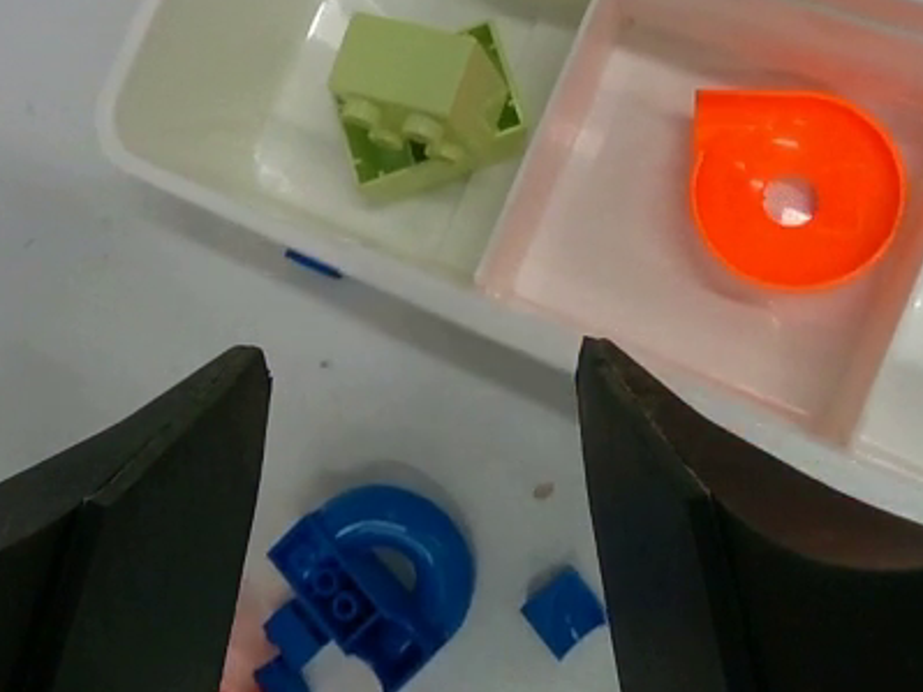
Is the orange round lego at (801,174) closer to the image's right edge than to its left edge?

Yes.

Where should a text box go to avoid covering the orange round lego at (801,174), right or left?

Left.

